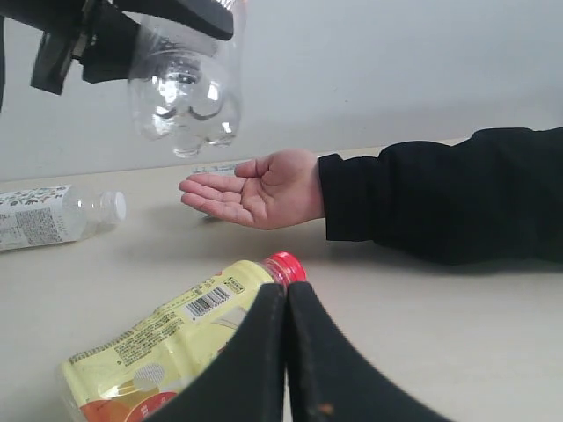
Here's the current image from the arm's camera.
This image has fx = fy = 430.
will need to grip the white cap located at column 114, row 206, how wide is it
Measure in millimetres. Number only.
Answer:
30
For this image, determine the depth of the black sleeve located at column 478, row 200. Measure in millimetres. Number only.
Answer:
354
